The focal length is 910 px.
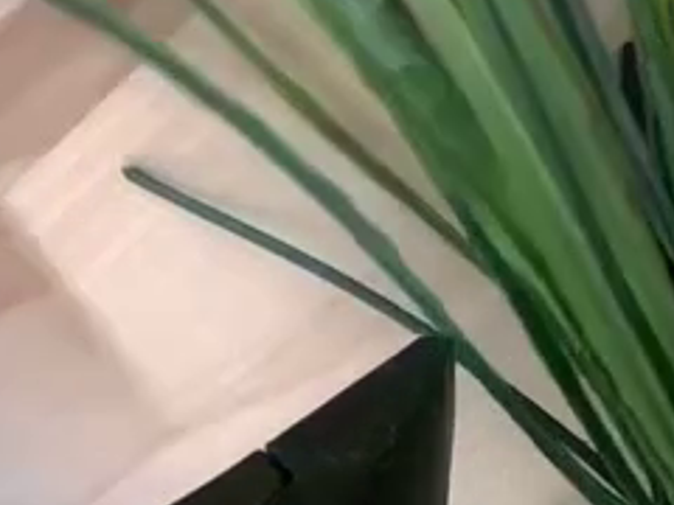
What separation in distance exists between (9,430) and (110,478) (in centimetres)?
1.8

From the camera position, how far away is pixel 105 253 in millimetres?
143

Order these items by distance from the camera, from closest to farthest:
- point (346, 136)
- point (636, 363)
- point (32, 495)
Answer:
1. point (636, 363)
2. point (346, 136)
3. point (32, 495)

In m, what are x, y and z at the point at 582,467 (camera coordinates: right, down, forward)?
(0.033, 0.029, 0.119)

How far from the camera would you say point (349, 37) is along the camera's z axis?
0.122m

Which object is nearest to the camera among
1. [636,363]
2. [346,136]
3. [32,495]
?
[636,363]

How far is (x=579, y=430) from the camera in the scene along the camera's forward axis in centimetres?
11.8

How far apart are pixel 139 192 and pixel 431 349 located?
5.9 cm

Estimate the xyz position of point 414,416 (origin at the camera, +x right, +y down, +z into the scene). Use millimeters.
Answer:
(7, 15, 83)

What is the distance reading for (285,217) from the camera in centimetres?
13.2

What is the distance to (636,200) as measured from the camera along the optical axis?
107 millimetres

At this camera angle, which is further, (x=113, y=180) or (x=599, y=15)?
(x=113, y=180)

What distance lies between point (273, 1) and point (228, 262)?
38mm

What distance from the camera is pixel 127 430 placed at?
14.5cm

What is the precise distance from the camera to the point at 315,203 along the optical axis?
0.130m

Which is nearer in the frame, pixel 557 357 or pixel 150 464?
pixel 557 357

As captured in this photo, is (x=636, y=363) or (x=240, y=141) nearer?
(x=636, y=363)

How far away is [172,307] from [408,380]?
59mm

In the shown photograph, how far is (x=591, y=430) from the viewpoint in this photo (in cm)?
11.5

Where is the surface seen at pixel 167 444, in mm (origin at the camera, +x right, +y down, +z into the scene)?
(-25, 29, 143)

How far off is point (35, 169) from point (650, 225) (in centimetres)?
9.1

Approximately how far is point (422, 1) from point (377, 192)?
0.027 m

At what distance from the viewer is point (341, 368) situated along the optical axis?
5.25 inches
